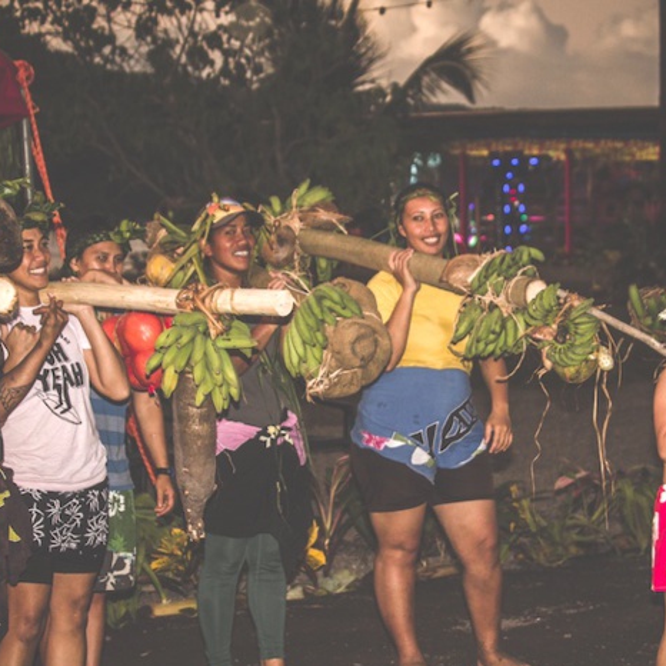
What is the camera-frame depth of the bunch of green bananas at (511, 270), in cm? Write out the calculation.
Edge pixels: (469, 285), (543, 252)
Real size across the view ≈ 30.3 cm
Size in the image = √((543 - 469)² + (285 - 252)²) = 81 px
Focal length ≈ 1290 px
Depth = focal length · real size / size in the image = 1290 · 30.3 / 81 = 482.6 cm
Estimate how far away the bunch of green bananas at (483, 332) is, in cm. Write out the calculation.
Edge pixels: (451, 340), (524, 340)
Real size across the view ≈ 28.3 cm
Size in the image = 524 - 451 = 73 px
Depth = focal length · real size / size in the image = 1290 · 28.3 / 73 = 500.1 cm
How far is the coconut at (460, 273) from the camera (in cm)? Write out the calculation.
Edge pixels: (473, 253), (452, 291)
Real size across the view ≈ 16.3 cm
Size in the image = √((473 - 452)² + (291 - 253)²) = 43 px
Depth = focal length · real size / size in the image = 1290 · 16.3 / 43 = 489.0 cm
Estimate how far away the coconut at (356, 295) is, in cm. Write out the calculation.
Edge pixels: (338, 277), (380, 317)
Real size across the view ≈ 23.4 cm
Size in the image = √((380 - 338)² + (317 - 277)²) = 58 px
Depth = focal length · real size / size in the image = 1290 · 23.4 / 58 = 520.4 cm
